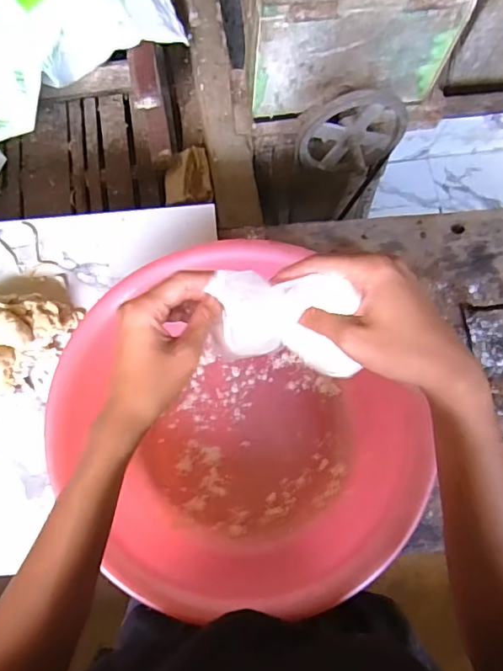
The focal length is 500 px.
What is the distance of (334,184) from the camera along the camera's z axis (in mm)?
1199

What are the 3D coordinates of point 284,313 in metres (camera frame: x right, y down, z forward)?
(0.025, -0.016, 0.390)

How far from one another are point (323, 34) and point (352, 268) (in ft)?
2.245

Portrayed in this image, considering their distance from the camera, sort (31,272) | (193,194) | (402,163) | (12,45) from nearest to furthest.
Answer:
1. (31,272)
2. (12,45)
3. (193,194)
4. (402,163)

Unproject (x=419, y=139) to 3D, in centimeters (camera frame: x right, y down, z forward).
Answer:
(53.9, -63.1, 170.5)

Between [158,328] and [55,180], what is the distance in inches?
39.02

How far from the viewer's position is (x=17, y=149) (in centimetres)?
122.3

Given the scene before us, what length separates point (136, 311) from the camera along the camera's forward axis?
36.2cm

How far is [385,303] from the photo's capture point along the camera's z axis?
13.57 inches

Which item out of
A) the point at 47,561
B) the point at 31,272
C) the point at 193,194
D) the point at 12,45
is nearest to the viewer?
the point at 47,561

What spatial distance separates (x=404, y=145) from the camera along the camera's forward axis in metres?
1.729

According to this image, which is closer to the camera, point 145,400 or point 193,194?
point 145,400

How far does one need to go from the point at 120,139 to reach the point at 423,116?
69.9cm

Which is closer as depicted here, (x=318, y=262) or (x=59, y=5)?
(x=318, y=262)

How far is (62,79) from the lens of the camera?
106.9 cm

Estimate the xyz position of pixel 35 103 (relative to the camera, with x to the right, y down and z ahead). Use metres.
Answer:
(-0.436, -0.464, 1.015)

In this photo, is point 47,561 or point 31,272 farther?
point 31,272

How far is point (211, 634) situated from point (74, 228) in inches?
22.26

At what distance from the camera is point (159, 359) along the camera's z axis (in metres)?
0.363

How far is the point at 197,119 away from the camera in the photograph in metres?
1.279

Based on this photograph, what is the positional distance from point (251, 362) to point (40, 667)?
16.45 inches

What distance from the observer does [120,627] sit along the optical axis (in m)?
0.525

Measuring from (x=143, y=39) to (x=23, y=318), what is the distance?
2.317 feet
